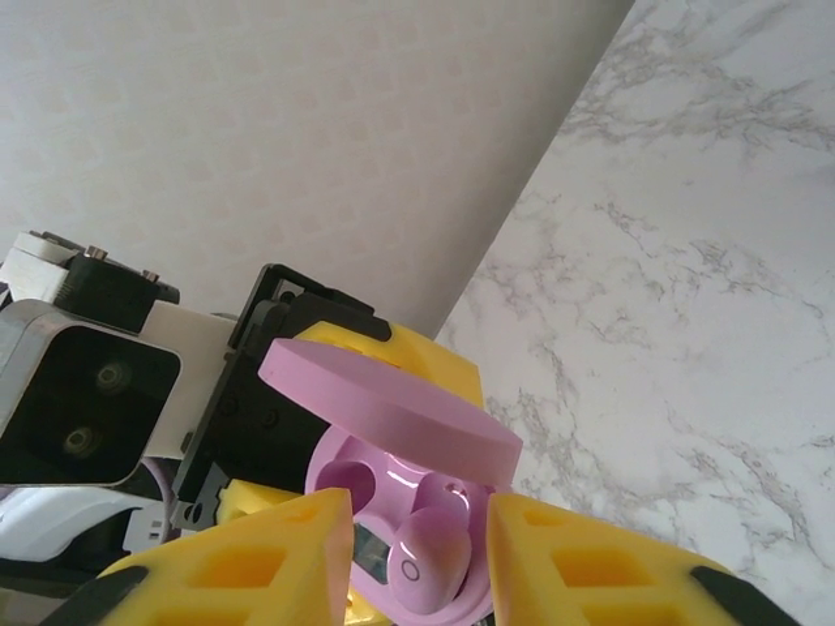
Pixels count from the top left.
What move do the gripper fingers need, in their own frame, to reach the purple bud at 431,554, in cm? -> right: 0.2 cm / down: 1.4 cm / forward: 0.2 cm
